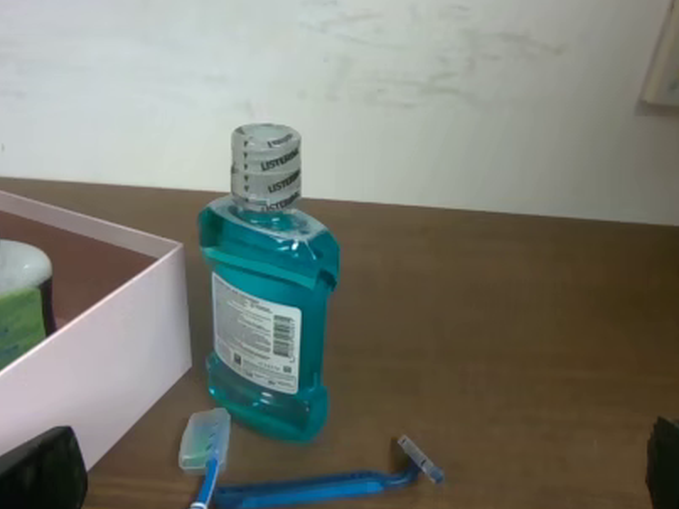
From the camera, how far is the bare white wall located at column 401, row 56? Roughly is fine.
approx. 0.56 meters
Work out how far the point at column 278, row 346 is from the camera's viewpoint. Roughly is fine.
approx. 0.28 meters
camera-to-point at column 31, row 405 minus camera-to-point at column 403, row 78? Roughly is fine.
approx. -0.32 meters
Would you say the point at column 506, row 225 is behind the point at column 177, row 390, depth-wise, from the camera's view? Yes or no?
yes
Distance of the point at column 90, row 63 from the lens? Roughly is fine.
approx. 0.56 meters
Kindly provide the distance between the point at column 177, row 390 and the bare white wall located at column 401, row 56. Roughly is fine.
approx. 0.39 meters
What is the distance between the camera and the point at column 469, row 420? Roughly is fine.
approx. 0.34 meters
